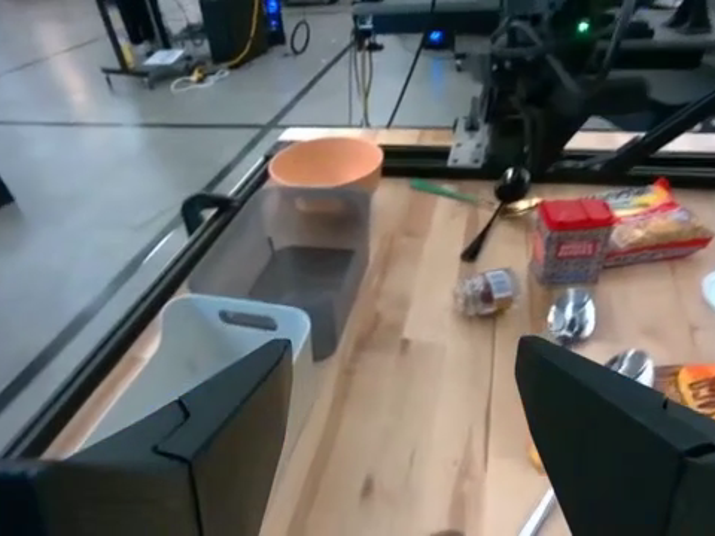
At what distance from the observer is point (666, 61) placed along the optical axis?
38.09 inches

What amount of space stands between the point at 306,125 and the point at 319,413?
315.2 cm

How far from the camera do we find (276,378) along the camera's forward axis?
91 mm

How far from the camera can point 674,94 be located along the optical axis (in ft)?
5.02

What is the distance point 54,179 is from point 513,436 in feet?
11.33

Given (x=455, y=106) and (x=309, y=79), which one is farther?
(x=309, y=79)

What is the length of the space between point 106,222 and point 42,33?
4363 mm

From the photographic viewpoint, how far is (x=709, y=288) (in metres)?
0.46

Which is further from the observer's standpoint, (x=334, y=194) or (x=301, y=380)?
(x=334, y=194)

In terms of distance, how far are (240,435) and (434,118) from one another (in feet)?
10.51

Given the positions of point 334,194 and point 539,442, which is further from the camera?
point 334,194

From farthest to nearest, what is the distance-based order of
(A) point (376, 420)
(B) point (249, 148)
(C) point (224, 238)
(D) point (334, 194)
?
(B) point (249, 148)
(D) point (334, 194)
(C) point (224, 238)
(A) point (376, 420)

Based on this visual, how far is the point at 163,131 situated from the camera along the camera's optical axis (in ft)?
11.64

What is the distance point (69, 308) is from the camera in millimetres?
2031

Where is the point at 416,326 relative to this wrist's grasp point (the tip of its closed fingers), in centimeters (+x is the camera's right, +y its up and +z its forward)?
(4.7, -3.9, 37.3)

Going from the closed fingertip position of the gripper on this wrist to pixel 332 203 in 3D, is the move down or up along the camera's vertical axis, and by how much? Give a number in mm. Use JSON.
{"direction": "up", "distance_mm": 97}

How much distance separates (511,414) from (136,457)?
14.96 inches

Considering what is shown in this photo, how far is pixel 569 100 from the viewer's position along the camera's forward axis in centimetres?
38.5

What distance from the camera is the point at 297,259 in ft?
1.92

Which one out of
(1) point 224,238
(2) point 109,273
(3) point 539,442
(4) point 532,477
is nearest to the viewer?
(3) point 539,442

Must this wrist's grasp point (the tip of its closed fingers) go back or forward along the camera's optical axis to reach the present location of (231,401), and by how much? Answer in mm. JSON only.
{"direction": "back", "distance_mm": 35}

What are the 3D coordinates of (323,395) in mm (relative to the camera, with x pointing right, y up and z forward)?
(-30, -113, 428)

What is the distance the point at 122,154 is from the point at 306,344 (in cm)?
339.7

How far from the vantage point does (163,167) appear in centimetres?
305.7

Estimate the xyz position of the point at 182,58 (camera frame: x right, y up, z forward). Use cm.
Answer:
(-170.3, 203.7, 470.5)

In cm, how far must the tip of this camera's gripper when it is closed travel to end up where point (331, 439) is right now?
30.8

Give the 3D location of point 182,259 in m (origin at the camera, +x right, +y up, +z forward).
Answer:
(-0.212, 0.010, 0.587)
